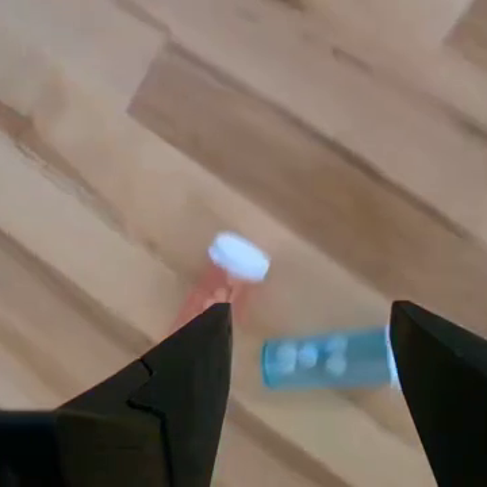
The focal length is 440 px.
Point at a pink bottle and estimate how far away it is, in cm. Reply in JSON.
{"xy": [236, 271], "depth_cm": 19.1}
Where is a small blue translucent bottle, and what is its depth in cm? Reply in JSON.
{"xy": [344, 359], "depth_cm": 20.0}
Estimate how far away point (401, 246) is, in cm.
19.4
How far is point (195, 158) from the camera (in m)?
0.201
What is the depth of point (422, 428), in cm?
8.9
